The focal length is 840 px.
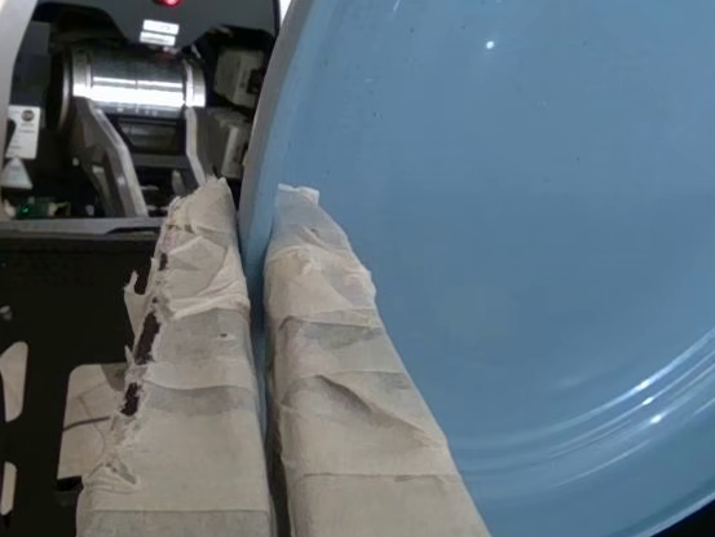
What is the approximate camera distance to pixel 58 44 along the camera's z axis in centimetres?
91.6

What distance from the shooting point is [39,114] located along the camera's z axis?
0.919 m

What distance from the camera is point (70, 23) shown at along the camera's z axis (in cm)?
91.5

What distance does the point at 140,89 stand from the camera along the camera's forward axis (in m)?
0.943

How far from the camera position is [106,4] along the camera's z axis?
0.862 metres

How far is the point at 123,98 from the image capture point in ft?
3.066

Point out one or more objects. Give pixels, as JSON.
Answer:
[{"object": "light blue plate", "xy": [617, 153]}]

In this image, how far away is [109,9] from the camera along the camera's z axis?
870 mm
